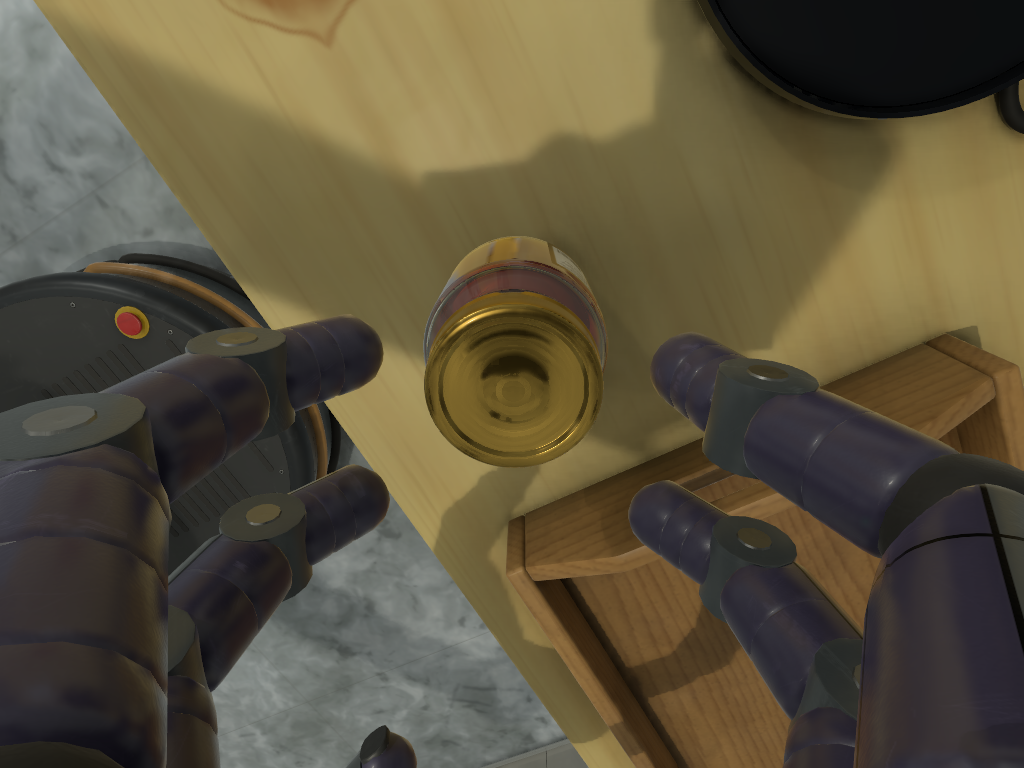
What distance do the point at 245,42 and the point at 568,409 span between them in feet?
0.66

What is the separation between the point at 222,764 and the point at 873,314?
1.96 meters

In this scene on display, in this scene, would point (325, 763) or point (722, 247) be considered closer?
point (722, 247)

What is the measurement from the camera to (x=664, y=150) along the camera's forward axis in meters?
0.24

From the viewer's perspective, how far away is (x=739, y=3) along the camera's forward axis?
0.21 m

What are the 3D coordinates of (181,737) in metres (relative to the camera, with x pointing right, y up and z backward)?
(-0.050, -0.054, -0.086)

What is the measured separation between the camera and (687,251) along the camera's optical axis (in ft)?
0.85

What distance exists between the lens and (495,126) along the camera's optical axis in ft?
0.79

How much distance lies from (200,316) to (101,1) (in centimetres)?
64.6

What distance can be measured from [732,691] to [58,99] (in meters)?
1.24

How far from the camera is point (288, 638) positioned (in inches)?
54.23

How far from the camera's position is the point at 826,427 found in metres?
0.10

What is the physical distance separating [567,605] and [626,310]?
167 mm

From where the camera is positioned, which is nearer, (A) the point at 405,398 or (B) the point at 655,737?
(A) the point at 405,398

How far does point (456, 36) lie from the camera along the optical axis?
227 mm

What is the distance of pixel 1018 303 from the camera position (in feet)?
0.87

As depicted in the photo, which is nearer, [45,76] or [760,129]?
[760,129]

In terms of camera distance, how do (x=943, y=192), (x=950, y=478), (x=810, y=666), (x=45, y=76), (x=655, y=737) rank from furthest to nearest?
(x=45, y=76) > (x=655, y=737) > (x=943, y=192) > (x=810, y=666) > (x=950, y=478)

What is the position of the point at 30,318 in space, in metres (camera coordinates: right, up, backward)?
(-0.679, 0.092, -0.795)

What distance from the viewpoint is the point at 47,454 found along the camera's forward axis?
73 mm

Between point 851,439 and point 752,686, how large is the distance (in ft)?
1.09

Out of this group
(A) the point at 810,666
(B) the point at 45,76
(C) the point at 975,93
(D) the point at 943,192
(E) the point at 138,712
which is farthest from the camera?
(B) the point at 45,76

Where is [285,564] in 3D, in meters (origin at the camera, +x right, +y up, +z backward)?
(-0.052, -0.041, -0.129)
